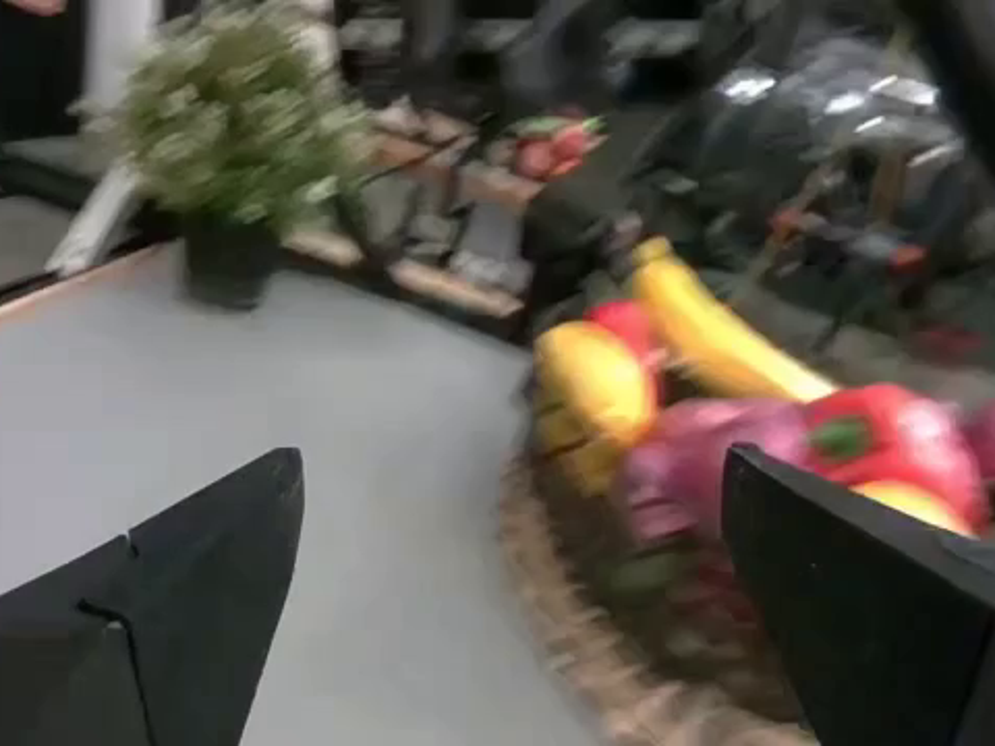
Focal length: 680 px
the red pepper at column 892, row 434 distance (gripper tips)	289 mm
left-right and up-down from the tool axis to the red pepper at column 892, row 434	195 mm right; 87 mm down
